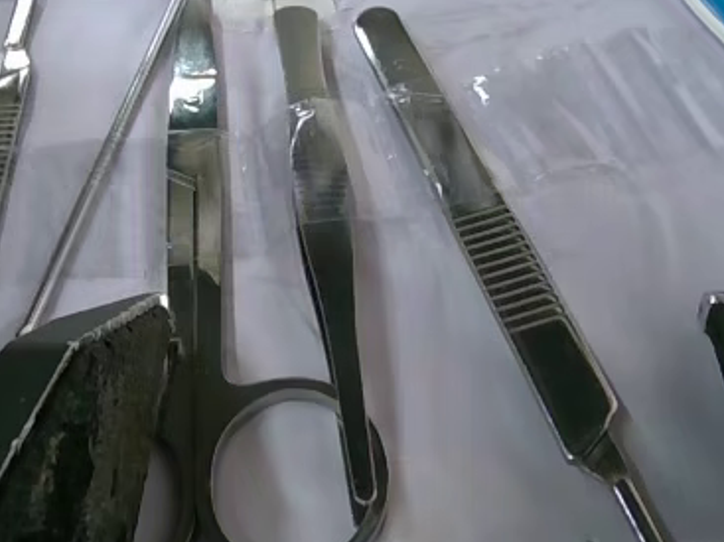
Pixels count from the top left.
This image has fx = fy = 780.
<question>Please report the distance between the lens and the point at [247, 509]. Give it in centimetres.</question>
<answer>9.1cm</answer>
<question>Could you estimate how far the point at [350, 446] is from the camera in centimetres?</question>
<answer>9.4cm</answer>
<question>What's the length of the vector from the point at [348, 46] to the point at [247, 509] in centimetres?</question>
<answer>9.2cm</answer>
